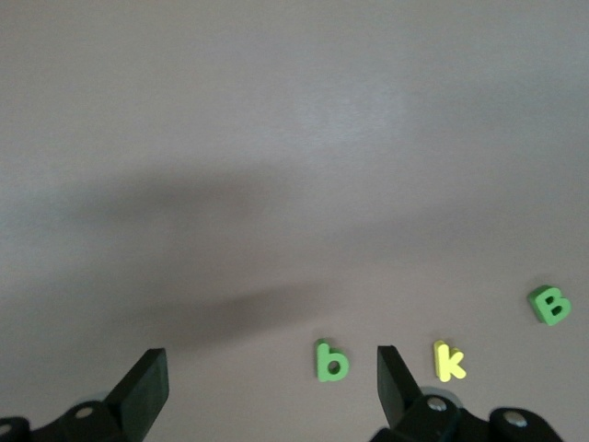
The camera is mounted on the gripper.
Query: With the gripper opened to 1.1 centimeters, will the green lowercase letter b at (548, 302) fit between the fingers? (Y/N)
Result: N.
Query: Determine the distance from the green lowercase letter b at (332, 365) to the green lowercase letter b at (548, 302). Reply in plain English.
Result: They're about 18.6 centimeters apart.
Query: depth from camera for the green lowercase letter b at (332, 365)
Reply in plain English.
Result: Estimated at 28.4 centimeters.
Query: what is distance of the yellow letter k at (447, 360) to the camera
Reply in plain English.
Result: I'd say 28.7 centimeters.
